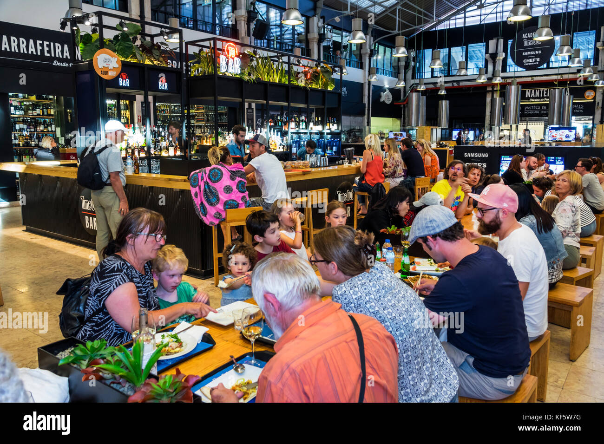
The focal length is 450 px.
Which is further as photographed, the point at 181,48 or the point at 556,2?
the point at 556,2

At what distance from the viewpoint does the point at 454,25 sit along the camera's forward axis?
72.9 feet

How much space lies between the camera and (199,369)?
6.29 feet

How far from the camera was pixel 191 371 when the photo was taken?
6.25 ft

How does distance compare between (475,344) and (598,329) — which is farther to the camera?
(598,329)

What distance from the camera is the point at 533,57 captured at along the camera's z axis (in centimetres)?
1177

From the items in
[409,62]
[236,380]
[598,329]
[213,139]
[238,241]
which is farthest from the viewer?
[409,62]

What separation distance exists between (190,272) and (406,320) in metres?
4.60

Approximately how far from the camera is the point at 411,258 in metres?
3.83

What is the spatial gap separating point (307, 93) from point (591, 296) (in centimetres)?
796

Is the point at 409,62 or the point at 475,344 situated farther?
the point at 409,62

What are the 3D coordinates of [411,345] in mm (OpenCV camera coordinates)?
(438, 491, 1790)

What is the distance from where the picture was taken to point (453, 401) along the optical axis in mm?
1936

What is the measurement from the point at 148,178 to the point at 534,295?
4.89 meters

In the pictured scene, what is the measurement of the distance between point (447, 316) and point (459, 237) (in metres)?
0.41

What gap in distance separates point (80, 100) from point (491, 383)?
696cm

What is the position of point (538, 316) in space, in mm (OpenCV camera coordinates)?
(1539, 618, 2922)

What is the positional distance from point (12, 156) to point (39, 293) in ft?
23.6

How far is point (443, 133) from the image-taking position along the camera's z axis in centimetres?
1983

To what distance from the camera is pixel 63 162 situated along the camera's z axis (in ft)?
28.7

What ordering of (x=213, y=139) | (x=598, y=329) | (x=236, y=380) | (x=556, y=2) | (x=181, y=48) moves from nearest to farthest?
(x=236, y=380) < (x=598, y=329) < (x=181, y=48) < (x=213, y=139) < (x=556, y=2)

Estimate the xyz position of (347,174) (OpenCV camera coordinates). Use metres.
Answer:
(0.85, -0.89, 8.44)

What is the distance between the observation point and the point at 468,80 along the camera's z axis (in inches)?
861
